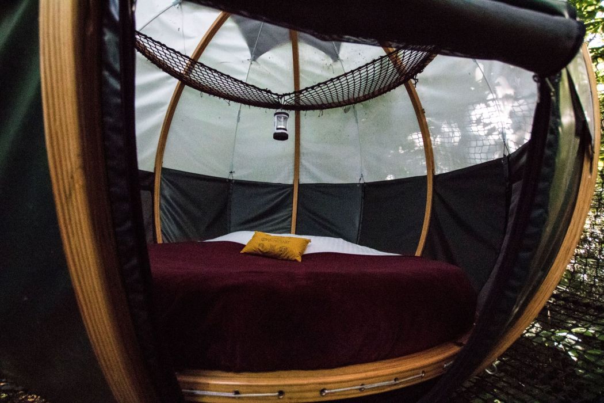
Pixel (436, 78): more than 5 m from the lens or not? No
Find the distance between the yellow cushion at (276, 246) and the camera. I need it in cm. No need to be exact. 255 cm
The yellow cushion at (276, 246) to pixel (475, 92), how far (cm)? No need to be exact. 186 cm
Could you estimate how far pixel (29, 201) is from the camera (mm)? 962 mm
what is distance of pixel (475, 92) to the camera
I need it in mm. 2629 mm
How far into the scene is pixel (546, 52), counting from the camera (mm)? 1078 mm
